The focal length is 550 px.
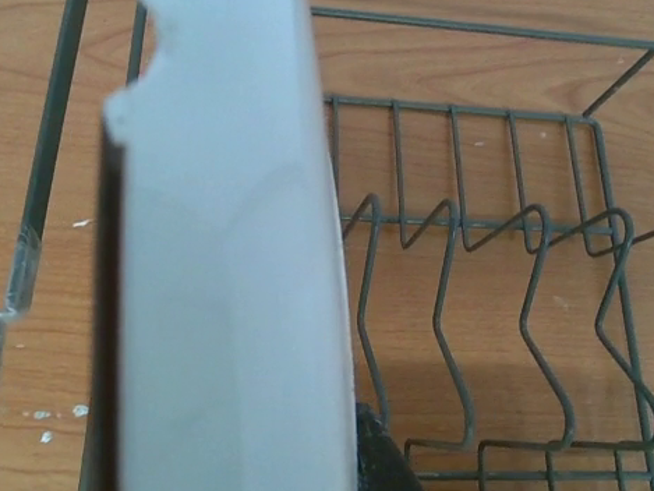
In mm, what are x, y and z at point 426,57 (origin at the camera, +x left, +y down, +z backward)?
(-51, -98, -286)

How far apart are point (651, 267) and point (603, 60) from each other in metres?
0.115

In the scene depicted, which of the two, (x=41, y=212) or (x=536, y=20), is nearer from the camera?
(x=41, y=212)

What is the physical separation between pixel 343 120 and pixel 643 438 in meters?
0.201

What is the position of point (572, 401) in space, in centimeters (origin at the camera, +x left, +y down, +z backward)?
(-11.0, 7.0, -25.3)

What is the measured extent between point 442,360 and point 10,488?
0.608 feet

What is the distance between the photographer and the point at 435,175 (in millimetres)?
270

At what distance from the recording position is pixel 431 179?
26.9cm

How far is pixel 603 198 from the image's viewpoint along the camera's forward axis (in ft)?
0.924

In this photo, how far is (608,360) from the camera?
10.25 inches

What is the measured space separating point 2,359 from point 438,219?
0.202 meters

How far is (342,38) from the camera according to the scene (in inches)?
11.05

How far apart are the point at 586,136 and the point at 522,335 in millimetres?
113

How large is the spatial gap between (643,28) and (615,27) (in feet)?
0.055

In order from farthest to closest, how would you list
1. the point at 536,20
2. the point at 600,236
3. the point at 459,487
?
the point at 536,20, the point at 600,236, the point at 459,487

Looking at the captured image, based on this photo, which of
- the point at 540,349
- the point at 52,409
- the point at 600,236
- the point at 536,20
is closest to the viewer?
the point at 52,409

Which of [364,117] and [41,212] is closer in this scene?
[41,212]

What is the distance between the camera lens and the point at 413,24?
0.945ft

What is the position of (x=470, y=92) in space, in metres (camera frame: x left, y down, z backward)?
(-0.074, -0.079, -0.285)

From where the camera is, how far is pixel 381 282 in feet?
0.825

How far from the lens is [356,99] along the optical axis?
0.893ft

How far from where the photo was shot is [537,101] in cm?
29.0

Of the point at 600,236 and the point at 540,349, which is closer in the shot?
the point at 540,349
